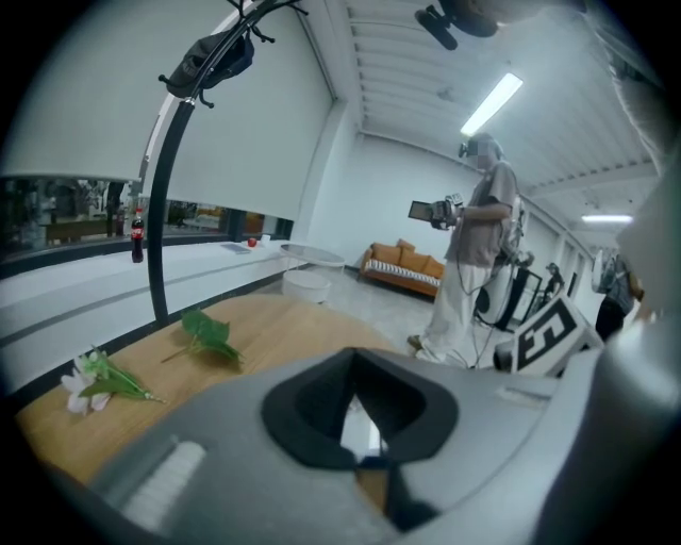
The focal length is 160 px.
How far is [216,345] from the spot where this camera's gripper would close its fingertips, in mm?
261

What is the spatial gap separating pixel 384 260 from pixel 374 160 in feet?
6.31

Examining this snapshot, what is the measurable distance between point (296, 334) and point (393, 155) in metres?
3.40

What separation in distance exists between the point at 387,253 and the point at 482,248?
6.818 feet

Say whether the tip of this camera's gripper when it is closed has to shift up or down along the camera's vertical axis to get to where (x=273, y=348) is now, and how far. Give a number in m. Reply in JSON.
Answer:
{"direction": "down", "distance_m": 0.102}

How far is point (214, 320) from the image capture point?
0.26 meters

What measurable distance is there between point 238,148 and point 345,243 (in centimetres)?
234.0

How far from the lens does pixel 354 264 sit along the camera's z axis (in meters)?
3.12

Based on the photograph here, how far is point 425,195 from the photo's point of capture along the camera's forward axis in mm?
2718

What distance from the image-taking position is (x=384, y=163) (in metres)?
2.69

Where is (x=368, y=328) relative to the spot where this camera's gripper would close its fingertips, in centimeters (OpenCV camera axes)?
(4.7, 12.0, 35.5)

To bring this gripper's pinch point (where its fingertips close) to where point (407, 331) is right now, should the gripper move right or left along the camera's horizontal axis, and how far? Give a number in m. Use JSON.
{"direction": "right", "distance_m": 0.523}

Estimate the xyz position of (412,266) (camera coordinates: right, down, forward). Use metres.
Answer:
(1.117, -0.070, 2.803)

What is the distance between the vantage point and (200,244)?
893 millimetres

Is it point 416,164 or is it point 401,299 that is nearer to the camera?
point 401,299

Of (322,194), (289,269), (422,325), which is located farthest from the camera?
(322,194)

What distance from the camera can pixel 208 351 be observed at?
0.21 meters

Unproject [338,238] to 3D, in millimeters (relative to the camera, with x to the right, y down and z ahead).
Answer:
(-217, -607, 3049)

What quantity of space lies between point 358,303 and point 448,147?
3.33m

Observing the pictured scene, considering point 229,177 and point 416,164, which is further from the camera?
point 416,164

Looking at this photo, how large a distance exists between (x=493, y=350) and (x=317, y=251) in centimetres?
229.9

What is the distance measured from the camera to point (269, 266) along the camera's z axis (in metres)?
1.45

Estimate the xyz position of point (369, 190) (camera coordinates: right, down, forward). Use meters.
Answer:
(0.363, -1.505, 2.817)

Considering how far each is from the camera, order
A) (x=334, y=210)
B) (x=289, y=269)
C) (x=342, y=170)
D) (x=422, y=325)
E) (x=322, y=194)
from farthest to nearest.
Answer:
1. (x=334, y=210)
2. (x=342, y=170)
3. (x=322, y=194)
4. (x=289, y=269)
5. (x=422, y=325)

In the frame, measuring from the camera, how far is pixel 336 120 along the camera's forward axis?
1.76m

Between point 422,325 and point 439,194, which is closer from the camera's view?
point 422,325

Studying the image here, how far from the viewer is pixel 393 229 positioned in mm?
2912
